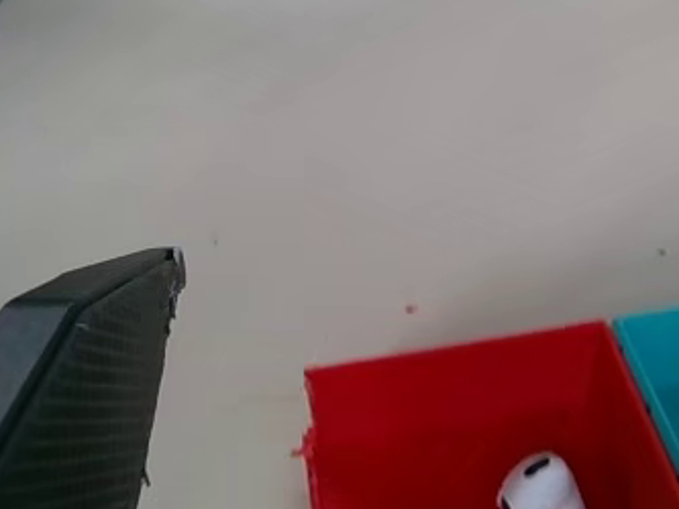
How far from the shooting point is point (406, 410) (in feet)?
0.668

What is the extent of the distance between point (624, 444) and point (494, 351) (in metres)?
0.038

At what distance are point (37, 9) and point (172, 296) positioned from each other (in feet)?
1.159

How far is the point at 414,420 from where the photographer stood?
20.6 centimetres

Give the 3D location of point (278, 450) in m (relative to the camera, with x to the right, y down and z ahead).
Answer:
(-0.016, 0.052, 0.219)

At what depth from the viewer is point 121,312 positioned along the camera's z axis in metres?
0.086

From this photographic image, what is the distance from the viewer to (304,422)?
0.737 ft

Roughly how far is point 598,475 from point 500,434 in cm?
2.6

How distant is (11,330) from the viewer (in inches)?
2.99

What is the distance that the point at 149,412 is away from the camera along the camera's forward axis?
0.094 metres

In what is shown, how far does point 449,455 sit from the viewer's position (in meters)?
0.208

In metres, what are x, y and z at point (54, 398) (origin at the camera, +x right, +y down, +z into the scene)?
(-0.024, 0.012, 0.071)

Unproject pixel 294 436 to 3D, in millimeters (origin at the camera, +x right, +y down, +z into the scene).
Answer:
(-12, 49, 222)

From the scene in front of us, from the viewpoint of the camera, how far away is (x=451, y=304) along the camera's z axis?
249mm

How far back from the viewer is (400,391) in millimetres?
199
